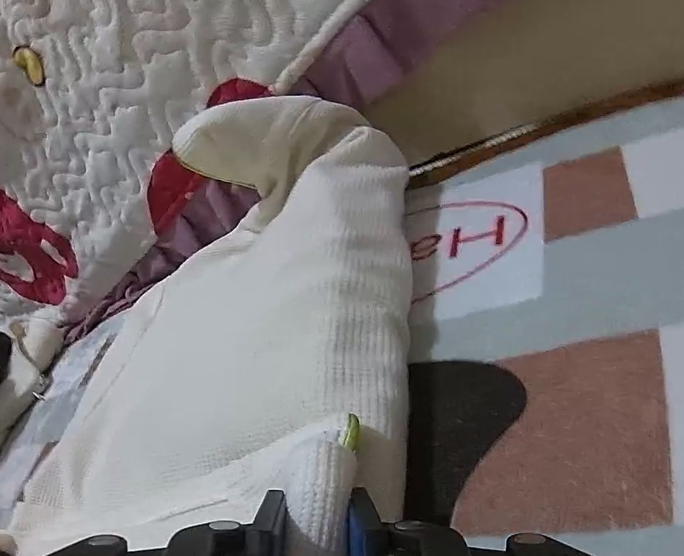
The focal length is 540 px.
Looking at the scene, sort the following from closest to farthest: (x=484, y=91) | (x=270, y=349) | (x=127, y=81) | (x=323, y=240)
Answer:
(x=270, y=349), (x=323, y=240), (x=484, y=91), (x=127, y=81)

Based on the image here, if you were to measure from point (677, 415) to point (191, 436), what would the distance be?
0.17 meters

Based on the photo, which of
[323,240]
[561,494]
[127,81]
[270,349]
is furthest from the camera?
[127,81]

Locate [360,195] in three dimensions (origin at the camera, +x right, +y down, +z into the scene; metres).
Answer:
(0.009, -0.041, 0.271)

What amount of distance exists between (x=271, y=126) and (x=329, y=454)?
217 mm

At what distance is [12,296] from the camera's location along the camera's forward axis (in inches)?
26.07

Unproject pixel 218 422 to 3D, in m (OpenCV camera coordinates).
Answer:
(-0.047, 0.053, 0.196)

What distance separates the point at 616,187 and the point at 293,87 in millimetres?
211

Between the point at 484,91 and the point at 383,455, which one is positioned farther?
the point at 484,91

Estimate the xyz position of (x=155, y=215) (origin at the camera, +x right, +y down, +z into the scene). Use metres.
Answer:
(-0.163, -0.059, 0.463)

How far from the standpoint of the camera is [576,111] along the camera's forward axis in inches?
11.66

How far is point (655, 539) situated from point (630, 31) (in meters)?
0.26

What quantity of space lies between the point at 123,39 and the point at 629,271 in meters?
0.35

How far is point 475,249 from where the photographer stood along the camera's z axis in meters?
0.26

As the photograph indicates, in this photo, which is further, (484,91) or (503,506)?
(484,91)

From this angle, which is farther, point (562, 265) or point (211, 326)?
point (211, 326)

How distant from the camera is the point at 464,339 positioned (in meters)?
0.22

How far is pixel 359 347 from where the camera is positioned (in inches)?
7.82

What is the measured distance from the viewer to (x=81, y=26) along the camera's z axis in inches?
13.69

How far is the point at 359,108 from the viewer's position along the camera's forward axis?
1.122 ft

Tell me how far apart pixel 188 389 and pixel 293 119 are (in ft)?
0.53

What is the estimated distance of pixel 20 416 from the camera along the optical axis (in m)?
0.54

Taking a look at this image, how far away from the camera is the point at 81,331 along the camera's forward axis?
23.23 inches
